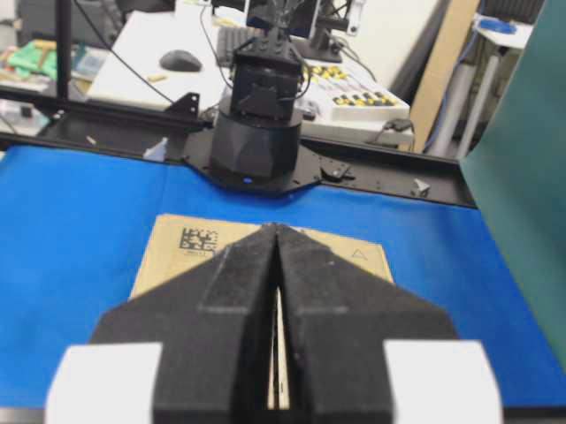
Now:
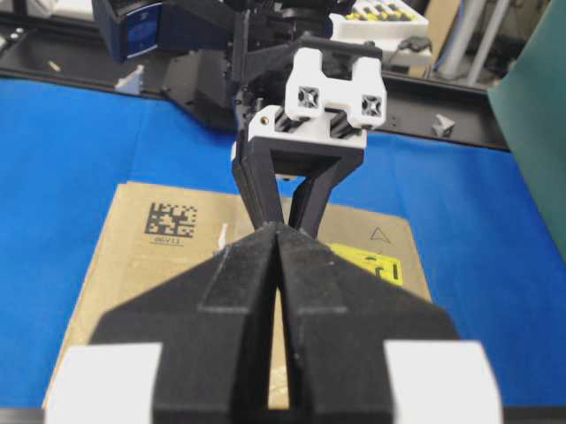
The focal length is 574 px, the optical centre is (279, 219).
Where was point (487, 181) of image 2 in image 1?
[458, 232]
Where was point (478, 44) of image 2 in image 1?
[462, 130]
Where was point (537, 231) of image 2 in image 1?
[500, 272]
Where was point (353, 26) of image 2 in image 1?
[343, 110]
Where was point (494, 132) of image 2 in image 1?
[465, 195]
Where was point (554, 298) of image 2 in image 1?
[513, 322]
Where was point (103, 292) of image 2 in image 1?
[150, 284]
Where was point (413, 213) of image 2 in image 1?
[393, 255]
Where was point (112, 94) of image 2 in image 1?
[141, 161]
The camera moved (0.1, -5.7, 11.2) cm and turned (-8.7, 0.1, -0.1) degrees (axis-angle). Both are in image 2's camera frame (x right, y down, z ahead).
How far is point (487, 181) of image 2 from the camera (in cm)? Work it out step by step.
Same point in image 1: (458, 232)
Lens distortion: small
Corrected for the turn = (458, 232) rotated by (8.7, -0.1, 0.1) degrees = (458, 145)
Shift in y = 145 - 181 = -36 px
Pixels from centre = 145 - 219 = -74 px
Depth = (focal length * move down - pixels from centre * move ahead) / shift = (574 * (-5.7) - (-74) * 11.2) / (-36) = (-3271.8 - (-828.8)) / (-36) = -2443 / (-36) = 67.9 cm
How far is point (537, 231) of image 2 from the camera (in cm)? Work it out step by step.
Same point in image 1: (500, 272)
Lens distortion: small
Corrected for the turn = (500, 272) rotated by (8.7, -0.1, 0.1) degrees = (498, 185)
Shift in y = 185 - 231 = -46 px
Pixels from centre = 185 - 219 = -34 px
Depth = (focal length * move down - pixels from centre * move ahead) / shift = (574 * (-5.7) - (-34) * 11.2) / (-46) = (-3271.8 - (-380.8)) / (-46) = -2891 / (-46) = 62.8 cm
